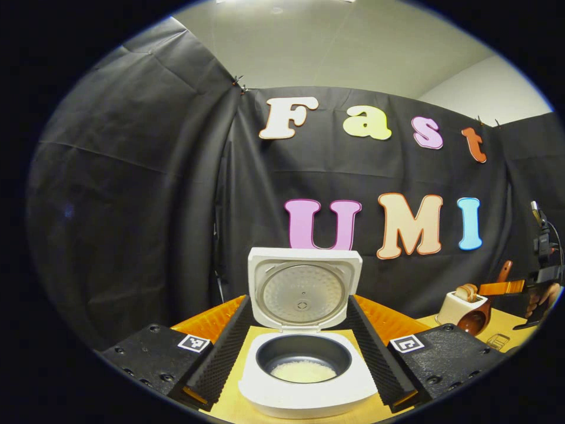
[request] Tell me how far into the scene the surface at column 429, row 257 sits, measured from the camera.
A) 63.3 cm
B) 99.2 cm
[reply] A)
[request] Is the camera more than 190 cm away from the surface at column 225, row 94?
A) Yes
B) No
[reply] B)
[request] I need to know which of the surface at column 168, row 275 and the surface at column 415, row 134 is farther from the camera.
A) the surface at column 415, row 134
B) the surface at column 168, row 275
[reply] A)
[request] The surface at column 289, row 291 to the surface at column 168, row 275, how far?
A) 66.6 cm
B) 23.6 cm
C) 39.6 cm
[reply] C)
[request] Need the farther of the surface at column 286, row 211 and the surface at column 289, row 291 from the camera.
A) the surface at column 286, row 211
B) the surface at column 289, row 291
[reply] A)
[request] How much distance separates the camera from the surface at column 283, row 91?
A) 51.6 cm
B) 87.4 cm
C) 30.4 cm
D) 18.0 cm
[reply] B)
